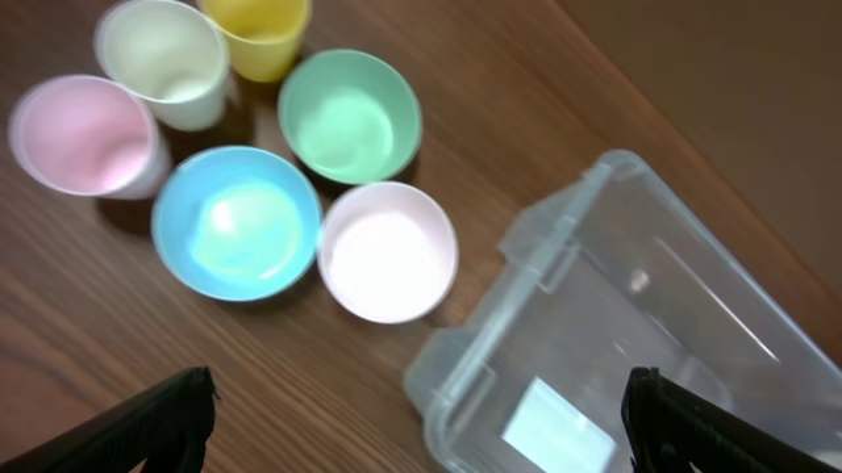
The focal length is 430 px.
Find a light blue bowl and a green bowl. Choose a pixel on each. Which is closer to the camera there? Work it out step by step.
Light blue bowl: at (238, 209), depth ≈ 36.6 cm
Green bowl: at (349, 109), depth ≈ 41.0 cm
Depths: 36.6 < 41.0
Answer: light blue bowl
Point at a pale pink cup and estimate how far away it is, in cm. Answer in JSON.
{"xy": [88, 149], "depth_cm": 32.3}
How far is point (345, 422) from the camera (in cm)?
37.2
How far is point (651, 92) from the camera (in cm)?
52.6
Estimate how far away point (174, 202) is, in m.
0.33
